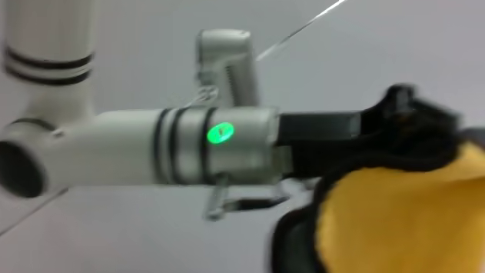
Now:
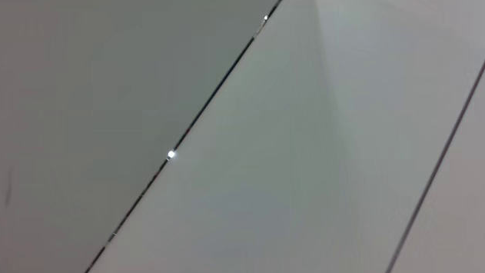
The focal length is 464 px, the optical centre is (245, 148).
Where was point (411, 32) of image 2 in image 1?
out of view
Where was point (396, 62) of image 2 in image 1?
out of view
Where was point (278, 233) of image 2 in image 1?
out of view
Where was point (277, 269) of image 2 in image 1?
out of view
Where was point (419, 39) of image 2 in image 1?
out of view
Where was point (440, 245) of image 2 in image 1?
out of view
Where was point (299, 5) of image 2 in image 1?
out of view
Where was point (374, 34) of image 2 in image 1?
out of view
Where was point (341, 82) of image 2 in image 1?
out of view
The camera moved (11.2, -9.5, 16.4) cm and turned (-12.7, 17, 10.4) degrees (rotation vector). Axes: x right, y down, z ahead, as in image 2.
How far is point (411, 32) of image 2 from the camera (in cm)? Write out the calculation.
Match in image 1: out of view, so can't triangulate
Depth by eye ≈ 61.0 cm
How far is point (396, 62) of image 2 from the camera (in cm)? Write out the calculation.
Match in image 1: out of view, so can't triangulate
Depth by eye ≈ 59.5 cm
